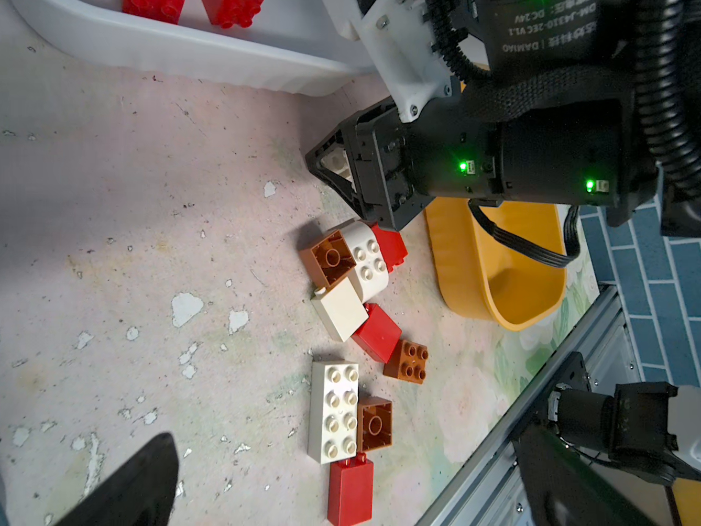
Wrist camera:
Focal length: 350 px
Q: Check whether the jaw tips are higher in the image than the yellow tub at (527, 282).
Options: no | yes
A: no
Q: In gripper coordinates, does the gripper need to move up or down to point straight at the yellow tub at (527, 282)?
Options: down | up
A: down
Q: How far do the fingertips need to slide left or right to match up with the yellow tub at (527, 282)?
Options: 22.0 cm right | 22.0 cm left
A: 22.0 cm right
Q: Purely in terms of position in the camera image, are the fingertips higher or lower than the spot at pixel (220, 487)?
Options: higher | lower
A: higher
